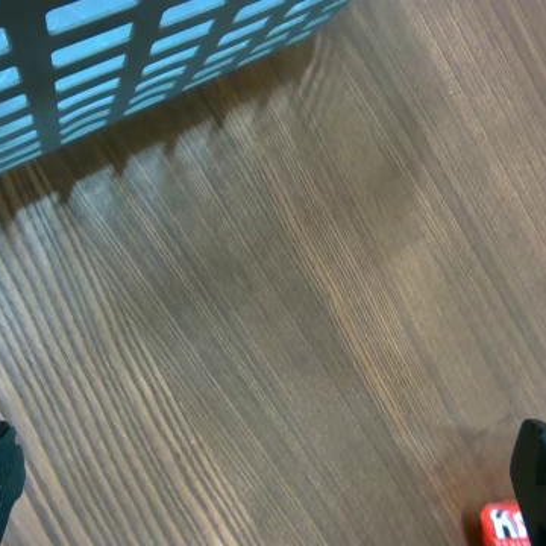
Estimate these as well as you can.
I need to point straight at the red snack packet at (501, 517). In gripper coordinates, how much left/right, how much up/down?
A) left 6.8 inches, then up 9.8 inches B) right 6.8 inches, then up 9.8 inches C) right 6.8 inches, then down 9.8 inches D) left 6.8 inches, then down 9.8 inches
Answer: C
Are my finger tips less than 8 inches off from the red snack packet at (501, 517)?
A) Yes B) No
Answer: B
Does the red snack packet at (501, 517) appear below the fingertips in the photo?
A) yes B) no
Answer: A
